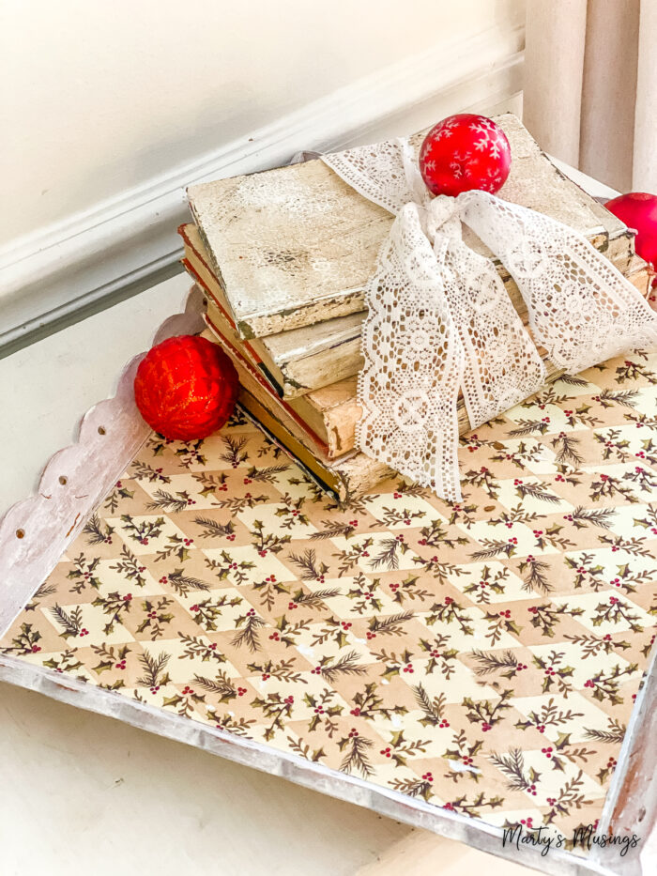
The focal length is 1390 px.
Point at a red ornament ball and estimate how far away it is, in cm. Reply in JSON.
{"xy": [186, 388], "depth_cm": 83.5}
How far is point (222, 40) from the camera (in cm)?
99.9
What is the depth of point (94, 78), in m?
0.95
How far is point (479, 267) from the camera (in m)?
0.83
